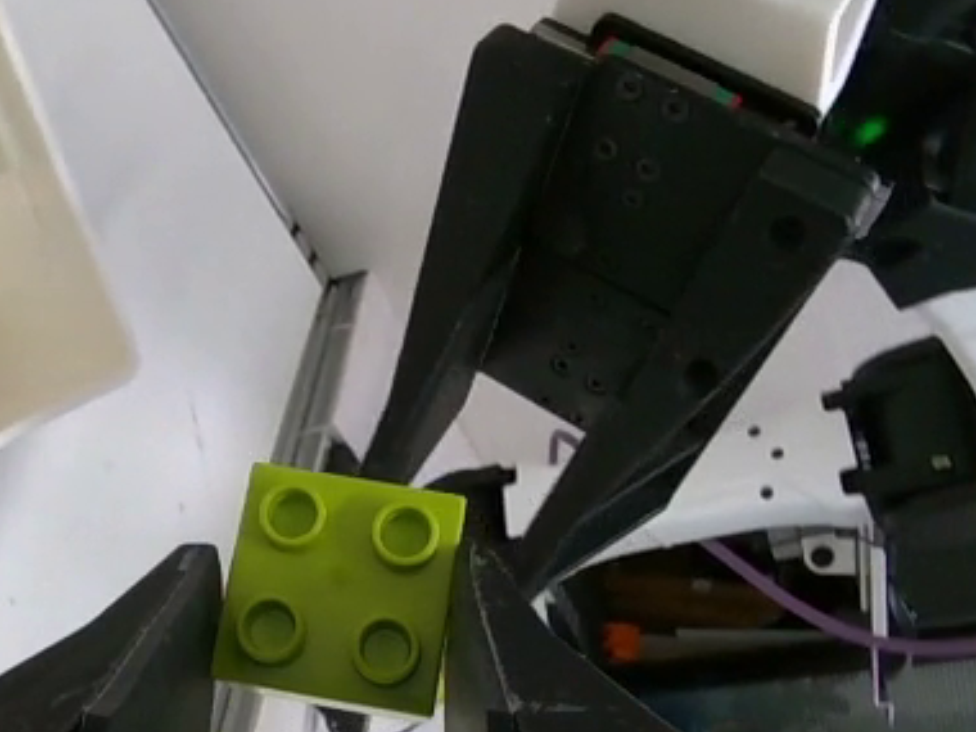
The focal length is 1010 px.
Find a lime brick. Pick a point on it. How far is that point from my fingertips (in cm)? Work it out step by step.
Where the fingertips would meet: pixel (310, 574), depth ≈ 14.9 cm
Lime brick: pixel (342, 561), depth ≈ 13.8 cm
Forward = object depth - fingertip depth = 13.8 - 14.9 = -1.1 cm
Right of the fingertips ≈ 0.5 cm
Down from the fingertips ≈ -0.3 cm
Straight-line distance = √(forward² + right² + down²) = √((-1.1)² + 0.5² + (-0.3)²) = 1.2 cm
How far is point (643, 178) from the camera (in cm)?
21.0
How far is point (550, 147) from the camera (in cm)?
21.1
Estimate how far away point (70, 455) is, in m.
0.497
